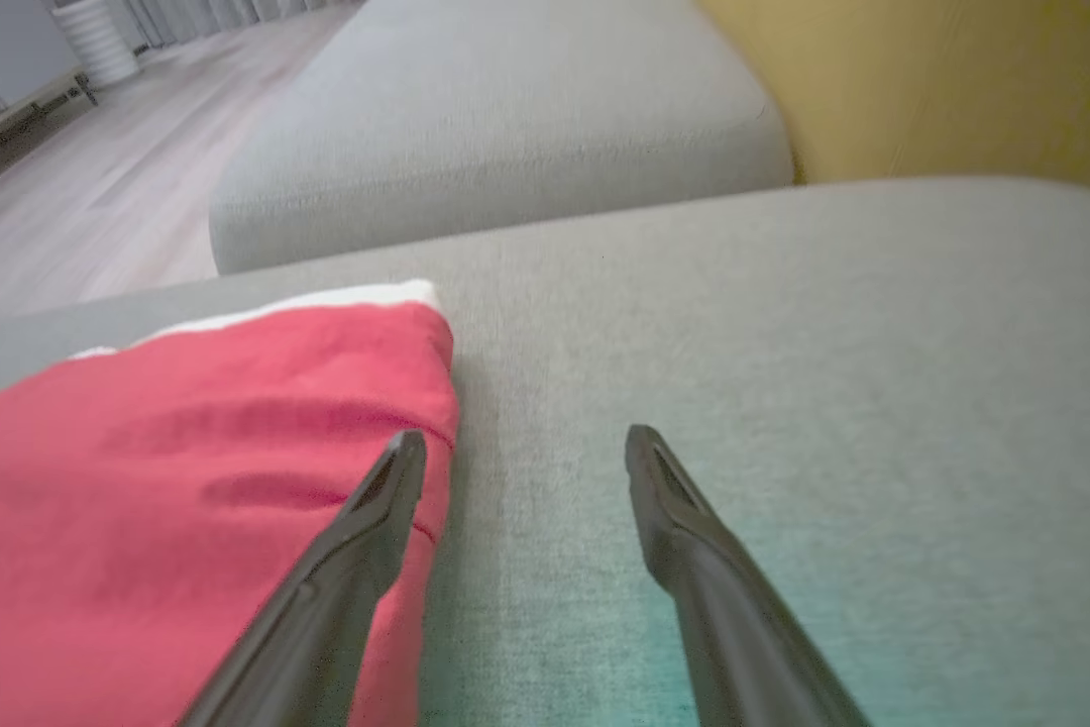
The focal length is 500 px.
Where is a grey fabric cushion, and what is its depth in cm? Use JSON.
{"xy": [483, 114], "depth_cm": 43.5}
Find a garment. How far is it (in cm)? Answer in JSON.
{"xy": [102, 511], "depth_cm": 10.8}
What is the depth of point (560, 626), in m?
0.126
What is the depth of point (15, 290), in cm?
116.2
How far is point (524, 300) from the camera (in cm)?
22.1
